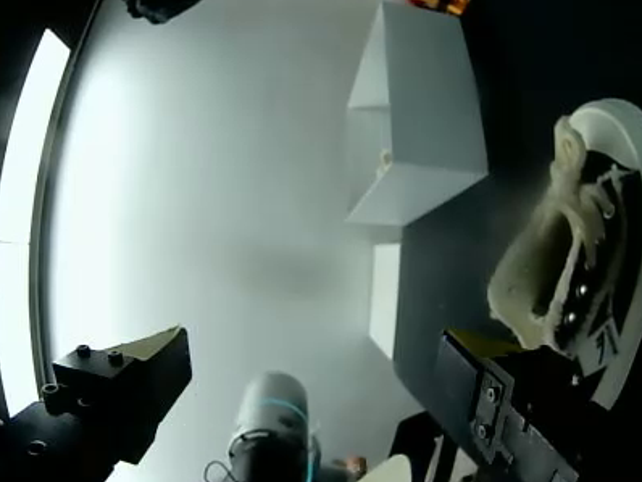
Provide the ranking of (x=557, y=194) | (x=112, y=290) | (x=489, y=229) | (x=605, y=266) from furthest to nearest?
(x=112, y=290) > (x=489, y=229) > (x=557, y=194) > (x=605, y=266)

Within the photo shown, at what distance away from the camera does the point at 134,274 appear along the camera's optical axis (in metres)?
1.597

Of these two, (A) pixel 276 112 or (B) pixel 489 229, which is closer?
(B) pixel 489 229

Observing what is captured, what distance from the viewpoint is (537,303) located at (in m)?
0.220

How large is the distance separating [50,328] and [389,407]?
2.005 metres

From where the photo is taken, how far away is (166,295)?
5.269 feet

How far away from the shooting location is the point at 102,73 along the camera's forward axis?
166.2cm

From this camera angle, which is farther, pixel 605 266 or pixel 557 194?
pixel 557 194

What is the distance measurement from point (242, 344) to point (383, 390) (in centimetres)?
76.3

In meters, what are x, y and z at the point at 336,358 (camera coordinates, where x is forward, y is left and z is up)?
(1.653, -0.077, -0.596)

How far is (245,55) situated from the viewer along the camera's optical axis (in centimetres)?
172.1

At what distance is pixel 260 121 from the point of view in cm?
169.8

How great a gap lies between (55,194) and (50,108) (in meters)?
0.543

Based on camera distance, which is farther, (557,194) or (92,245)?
(92,245)

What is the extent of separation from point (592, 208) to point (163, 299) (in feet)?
5.801

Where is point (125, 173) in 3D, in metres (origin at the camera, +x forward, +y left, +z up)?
(1.626, 1.076, 0.356)

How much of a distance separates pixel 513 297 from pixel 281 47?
1.942m

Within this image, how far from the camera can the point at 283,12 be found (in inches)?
69.33

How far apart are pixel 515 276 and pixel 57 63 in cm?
245.2

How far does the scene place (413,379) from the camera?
639 millimetres

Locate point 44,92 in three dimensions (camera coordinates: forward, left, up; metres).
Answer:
(1.407, 1.680, 0.858)

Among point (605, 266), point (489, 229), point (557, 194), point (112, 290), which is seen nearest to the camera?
point (605, 266)

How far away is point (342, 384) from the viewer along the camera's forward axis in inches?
64.81
